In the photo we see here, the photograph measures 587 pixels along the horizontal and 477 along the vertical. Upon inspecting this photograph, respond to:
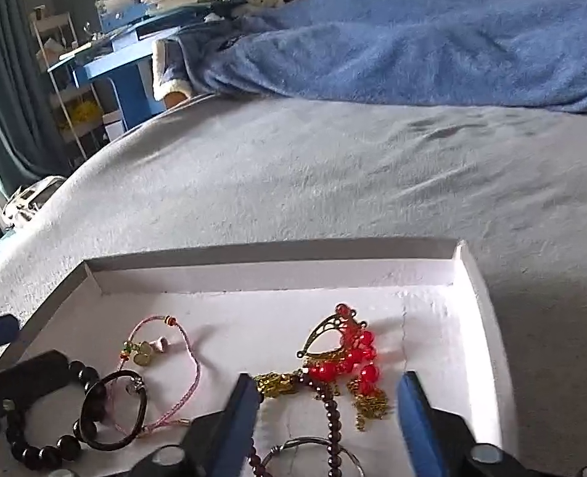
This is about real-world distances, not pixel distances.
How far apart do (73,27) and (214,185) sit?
82.89 inches

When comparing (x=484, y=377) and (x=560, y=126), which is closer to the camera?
(x=484, y=377)

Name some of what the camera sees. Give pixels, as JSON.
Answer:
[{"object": "dark red bead bracelet", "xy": [335, 442]}]

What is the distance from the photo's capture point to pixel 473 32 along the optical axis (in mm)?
706

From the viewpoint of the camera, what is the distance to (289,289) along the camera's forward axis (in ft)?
0.823

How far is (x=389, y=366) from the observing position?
182 millimetres

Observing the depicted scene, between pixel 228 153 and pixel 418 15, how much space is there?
26.20 inches

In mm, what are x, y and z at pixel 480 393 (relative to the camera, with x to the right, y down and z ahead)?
(83, 68, 145)

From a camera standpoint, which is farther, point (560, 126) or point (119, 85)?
point (119, 85)

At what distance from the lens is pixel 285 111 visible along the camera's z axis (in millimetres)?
762

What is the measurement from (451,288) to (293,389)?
0.372 ft

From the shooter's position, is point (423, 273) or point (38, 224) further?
point (38, 224)

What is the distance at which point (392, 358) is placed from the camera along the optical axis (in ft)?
0.610

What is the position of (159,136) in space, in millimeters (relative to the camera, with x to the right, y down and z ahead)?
(-268, -209, 710)

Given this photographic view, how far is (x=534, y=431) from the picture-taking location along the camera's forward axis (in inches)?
5.20

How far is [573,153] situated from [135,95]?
6.331ft

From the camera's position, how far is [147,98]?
184.6 centimetres

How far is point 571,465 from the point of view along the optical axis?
11.1 centimetres
